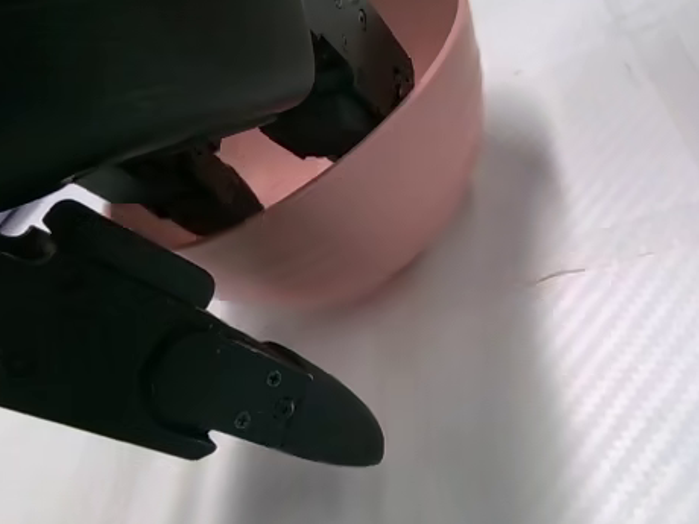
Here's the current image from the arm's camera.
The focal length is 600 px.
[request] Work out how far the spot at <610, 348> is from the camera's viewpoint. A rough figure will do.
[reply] Approximately 13 centimeters.
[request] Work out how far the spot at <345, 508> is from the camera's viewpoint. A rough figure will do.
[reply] Approximately 14 centimeters.
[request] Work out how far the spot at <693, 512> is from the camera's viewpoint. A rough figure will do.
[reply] Approximately 11 centimeters.
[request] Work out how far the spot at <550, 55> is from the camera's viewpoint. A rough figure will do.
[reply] Approximately 22 centimeters.
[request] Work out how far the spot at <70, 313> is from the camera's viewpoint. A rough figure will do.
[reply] Approximately 8 centimeters.
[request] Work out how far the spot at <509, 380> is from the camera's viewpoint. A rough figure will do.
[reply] Approximately 14 centimeters.
